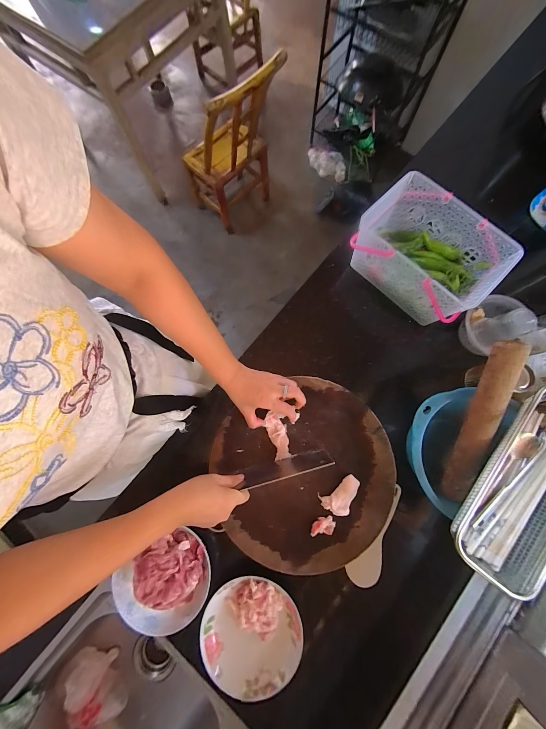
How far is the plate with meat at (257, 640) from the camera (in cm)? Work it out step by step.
Opposite edges: (251, 576), (251, 702)
True size ~ 22.3 cm
Size in pixels = 702 - 576 = 126 px
Focal length ~ 250 px
Depth = focal length * true size / size in pixels = 250 * 22.3 / 126 = 44.2 cm
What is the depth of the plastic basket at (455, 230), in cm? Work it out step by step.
Opposite edges: (371, 205), (484, 299)
True size ~ 31.5 cm
Size in pixels = sqrt((484 - 371)**2 + (299 - 205)**2) = 147 px
Depth = focal length * true size / size in pixels = 250 * 31.5 / 147 = 53.6 cm
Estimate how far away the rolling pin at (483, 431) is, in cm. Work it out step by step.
Opposite edges: (515, 340), (448, 499)
True size ~ 29.0 cm
Size in pixels = sqrt((515 - 448)**2 + (499 - 340)**2) = 173 px
Depth = focal length * true size / size in pixels = 250 * 29.0 / 173 = 41.9 cm
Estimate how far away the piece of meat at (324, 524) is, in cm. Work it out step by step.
Opposite edges: (311, 525), (335, 525)
True size ~ 4.4 cm
Size in pixels = 335 - 311 = 24 px
Depth = focal length * true size / size in pixels = 250 * 4.4 / 24 = 45.8 cm
